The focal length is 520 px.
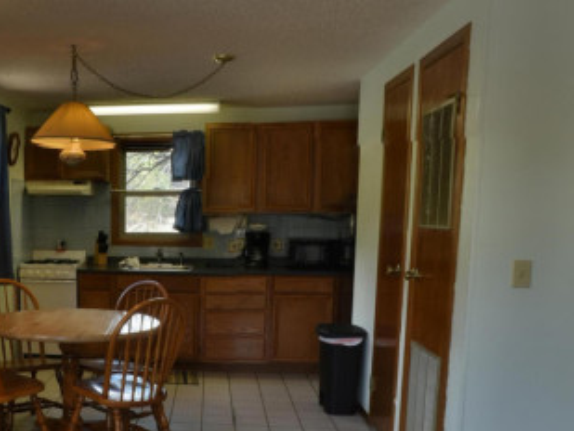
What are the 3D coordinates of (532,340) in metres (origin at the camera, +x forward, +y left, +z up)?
(2.48, -0.92, -0.52)

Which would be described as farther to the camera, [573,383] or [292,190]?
[292,190]

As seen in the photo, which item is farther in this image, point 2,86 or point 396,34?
point 2,86

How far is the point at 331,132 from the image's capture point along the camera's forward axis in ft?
15.8

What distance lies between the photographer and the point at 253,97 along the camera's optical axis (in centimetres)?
449

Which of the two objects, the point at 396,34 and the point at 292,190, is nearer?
the point at 396,34

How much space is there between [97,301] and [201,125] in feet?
6.13

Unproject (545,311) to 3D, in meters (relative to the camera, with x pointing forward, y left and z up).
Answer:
(2.47, -0.96, -0.39)

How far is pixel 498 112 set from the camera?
7.87ft

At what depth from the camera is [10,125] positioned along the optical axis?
417cm

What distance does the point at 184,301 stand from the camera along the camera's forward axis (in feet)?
14.0

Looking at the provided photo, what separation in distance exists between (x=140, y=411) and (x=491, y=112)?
2522 millimetres

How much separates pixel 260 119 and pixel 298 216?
0.96 meters

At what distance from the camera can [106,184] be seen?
469 centimetres

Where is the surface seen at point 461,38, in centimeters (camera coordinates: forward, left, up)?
(254, -66, 75)

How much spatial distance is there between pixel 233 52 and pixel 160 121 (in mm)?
1729

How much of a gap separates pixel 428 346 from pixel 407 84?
4.66 feet

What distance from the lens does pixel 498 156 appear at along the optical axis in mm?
2409

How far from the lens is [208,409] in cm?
355

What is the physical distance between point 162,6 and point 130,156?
8.53 feet

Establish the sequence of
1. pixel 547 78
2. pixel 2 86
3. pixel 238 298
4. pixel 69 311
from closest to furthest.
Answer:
1. pixel 547 78
2. pixel 69 311
3. pixel 2 86
4. pixel 238 298

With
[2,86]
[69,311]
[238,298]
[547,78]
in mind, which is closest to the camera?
[547,78]

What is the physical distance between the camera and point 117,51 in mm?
2976
